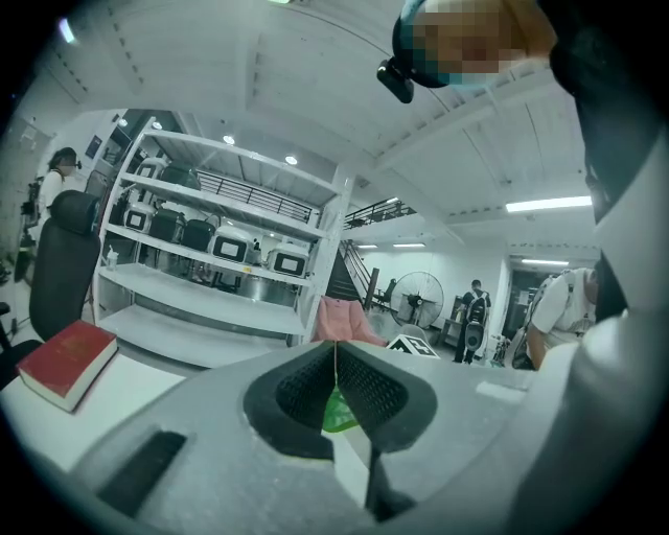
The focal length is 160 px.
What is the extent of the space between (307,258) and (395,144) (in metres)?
1.913

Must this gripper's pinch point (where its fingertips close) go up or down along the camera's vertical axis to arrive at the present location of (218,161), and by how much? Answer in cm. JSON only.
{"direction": "up", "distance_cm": 101.5}

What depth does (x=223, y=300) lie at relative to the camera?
1.300 metres

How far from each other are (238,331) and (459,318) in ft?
14.361

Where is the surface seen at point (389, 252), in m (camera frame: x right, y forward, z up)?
(2.152, 5.954, 0.468)

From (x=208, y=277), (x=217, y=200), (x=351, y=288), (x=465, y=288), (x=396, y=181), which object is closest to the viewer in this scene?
(x=217, y=200)

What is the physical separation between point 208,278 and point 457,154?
14.879ft

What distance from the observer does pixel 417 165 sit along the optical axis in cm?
195.2

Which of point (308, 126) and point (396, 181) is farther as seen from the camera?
point (396, 181)

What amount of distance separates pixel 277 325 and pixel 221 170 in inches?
66.13

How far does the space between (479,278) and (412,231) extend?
7.387 ft

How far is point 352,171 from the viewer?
6.575 ft

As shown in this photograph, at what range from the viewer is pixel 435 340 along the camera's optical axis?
3.223 meters

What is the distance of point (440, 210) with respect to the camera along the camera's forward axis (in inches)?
111.37

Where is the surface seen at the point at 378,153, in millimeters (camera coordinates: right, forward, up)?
(649, 1969, 1619)

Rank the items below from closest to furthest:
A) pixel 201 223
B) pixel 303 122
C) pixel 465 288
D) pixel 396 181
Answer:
pixel 201 223 → pixel 303 122 → pixel 396 181 → pixel 465 288

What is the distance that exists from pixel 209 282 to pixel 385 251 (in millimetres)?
5763

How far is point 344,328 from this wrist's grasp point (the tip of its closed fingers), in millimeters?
1797

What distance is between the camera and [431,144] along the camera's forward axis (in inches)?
59.18

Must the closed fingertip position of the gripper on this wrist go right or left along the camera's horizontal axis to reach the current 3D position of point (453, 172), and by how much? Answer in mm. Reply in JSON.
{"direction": "right", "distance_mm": 1730}

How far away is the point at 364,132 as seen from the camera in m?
1.676

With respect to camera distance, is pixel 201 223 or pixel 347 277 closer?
pixel 201 223

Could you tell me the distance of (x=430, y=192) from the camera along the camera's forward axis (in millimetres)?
2462

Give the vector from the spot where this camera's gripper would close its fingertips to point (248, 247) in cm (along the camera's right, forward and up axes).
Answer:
(-63.9, 96.2, 18.0)

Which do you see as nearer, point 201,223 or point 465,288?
point 201,223

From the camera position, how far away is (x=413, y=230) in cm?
429.7

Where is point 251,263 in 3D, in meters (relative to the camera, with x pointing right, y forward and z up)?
(-0.644, 1.145, 0.003)
